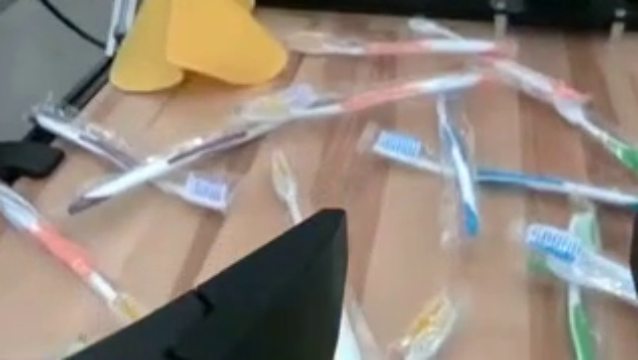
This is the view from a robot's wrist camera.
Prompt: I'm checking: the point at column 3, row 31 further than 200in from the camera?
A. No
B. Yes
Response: A.

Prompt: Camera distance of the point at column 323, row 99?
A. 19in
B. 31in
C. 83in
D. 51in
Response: A.

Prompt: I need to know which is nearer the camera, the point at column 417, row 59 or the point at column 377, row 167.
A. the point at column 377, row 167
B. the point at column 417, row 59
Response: A.

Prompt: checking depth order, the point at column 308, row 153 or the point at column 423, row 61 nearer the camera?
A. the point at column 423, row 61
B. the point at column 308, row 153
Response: B.

